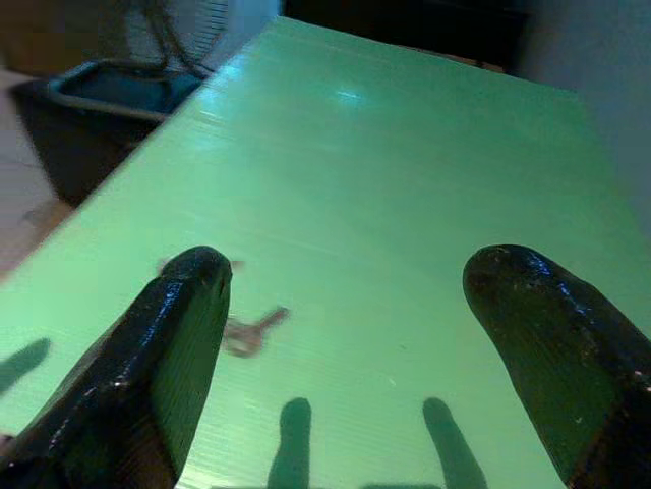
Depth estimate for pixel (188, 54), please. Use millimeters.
858 mm.
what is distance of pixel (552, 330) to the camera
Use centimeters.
7.3 cm.
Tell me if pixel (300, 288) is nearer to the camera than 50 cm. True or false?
True.
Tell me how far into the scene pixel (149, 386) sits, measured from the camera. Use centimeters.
6.1 cm.
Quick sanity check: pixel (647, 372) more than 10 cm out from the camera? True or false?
False.
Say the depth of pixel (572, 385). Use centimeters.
6.9 cm.
